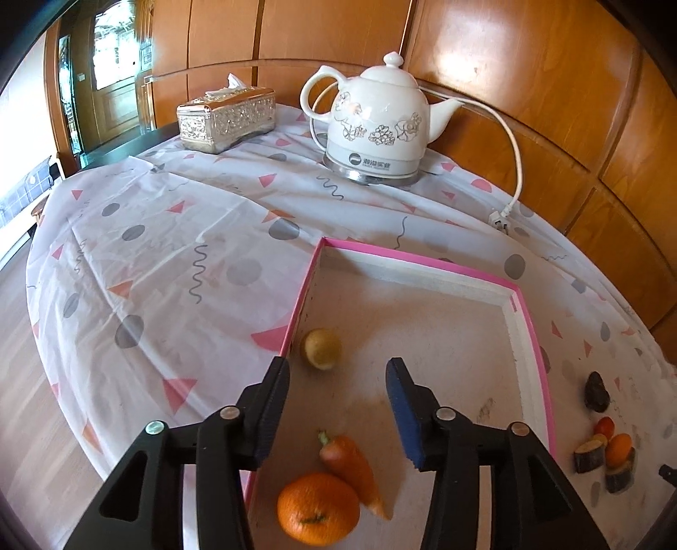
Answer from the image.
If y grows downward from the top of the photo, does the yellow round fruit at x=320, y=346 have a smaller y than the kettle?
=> no
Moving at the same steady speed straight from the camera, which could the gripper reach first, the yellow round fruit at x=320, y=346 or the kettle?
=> the yellow round fruit
